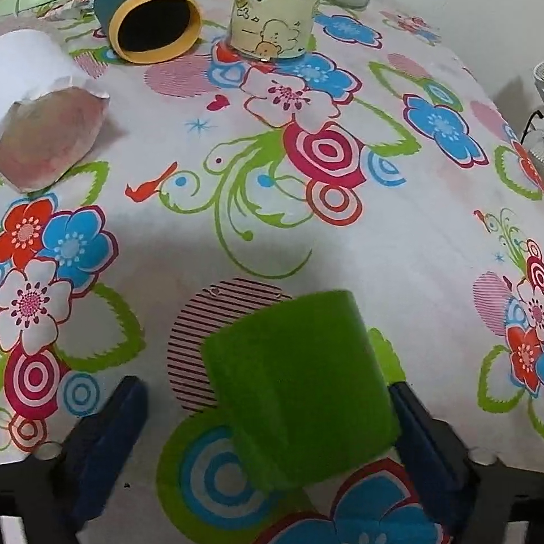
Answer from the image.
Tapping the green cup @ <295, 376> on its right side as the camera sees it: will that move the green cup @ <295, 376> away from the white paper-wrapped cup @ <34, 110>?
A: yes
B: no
B
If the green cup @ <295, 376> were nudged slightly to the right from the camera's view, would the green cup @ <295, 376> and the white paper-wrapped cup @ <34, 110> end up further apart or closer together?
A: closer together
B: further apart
B
